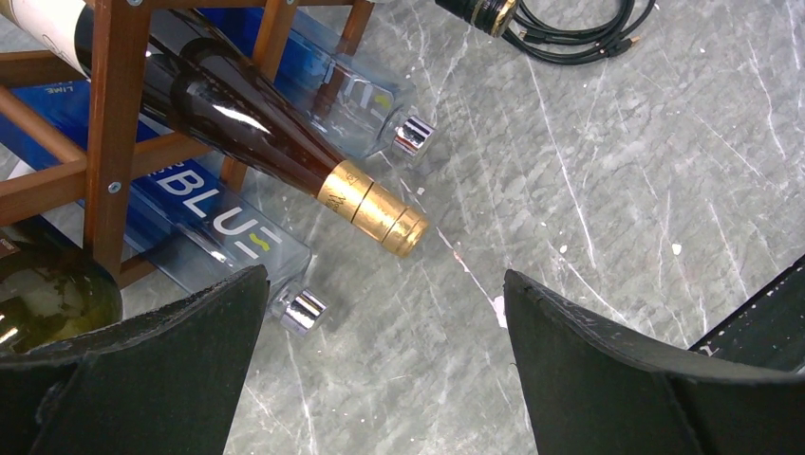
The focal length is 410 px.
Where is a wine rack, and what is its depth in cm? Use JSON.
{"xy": [96, 171], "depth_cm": 21.2}
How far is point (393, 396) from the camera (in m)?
0.350
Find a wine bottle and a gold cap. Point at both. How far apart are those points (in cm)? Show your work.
Wine bottle: at (211, 97), depth ≈ 23.3 cm
Gold cap: at (353, 196), depth ≈ 23.3 cm
Difference across the image ≈ 10.0 cm
Depth difference = 23.3 - 23.3 = 0.0 cm
Total distance = √(difference across the image² + depth difference²) = √(10.0² + 0.0²) = 10.0 cm
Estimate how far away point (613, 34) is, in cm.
41.7
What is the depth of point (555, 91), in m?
0.412
